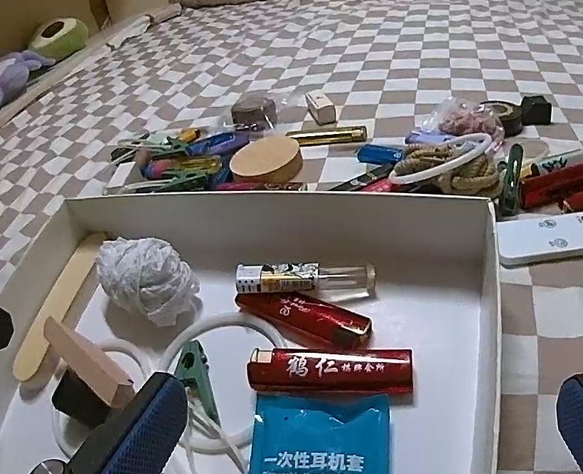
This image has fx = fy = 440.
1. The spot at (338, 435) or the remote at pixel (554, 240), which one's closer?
The spot at (338, 435)
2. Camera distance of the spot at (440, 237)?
Approx. 9.1 inches
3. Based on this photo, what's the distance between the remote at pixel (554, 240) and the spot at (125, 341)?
Approx. 11.2 inches
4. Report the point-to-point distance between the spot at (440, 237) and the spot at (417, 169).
Approx. 3.6 inches
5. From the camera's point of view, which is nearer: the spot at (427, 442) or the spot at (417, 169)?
The spot at (427, 442)
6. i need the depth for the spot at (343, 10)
Approx. 32.7 inches
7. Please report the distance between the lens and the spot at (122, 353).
Approx. 10.3 inches
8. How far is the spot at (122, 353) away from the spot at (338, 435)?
Approx. 6.1 inches
